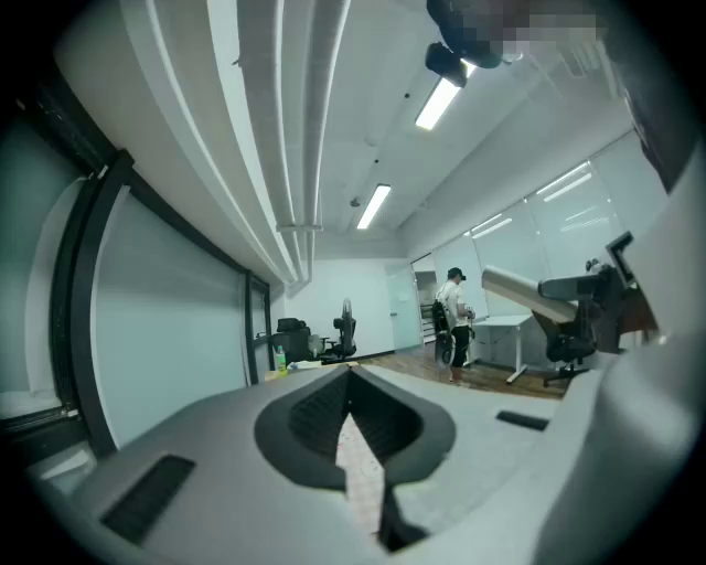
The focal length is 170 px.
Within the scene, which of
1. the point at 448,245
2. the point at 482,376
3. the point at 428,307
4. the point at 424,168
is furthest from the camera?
the point at 428,307

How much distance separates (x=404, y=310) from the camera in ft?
12.897

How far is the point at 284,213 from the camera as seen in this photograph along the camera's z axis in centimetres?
117.1

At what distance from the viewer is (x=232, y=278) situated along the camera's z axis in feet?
4.826

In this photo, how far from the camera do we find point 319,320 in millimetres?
3487

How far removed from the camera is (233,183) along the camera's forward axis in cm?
77.0

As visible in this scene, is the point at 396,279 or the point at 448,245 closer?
the point at 448,245

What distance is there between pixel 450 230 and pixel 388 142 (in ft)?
6.356

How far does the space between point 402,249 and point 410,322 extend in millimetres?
1933

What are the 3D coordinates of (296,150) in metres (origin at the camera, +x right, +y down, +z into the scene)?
(-0.682, -1.638, 1.680)

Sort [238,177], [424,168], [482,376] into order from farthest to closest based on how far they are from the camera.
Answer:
1. [424,168]
2. [482,376]
3. [238,177]

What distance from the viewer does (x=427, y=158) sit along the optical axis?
209.9 centimetres

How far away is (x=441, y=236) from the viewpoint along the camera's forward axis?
307.2 cm

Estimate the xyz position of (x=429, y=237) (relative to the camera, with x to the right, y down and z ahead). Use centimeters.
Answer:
(172.5, -99.7, 340.0)

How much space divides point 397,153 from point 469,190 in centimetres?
142.0

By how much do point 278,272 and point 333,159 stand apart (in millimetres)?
1770

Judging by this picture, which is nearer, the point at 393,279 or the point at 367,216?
the point at 367,216

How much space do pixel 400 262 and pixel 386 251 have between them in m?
0.484

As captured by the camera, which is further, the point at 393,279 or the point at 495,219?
the point at 393,279

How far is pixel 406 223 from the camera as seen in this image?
4155 mm

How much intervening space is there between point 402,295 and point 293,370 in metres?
3.373

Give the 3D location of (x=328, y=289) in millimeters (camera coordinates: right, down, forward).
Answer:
(-518, 152, 3672)

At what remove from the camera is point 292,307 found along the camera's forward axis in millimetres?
3422
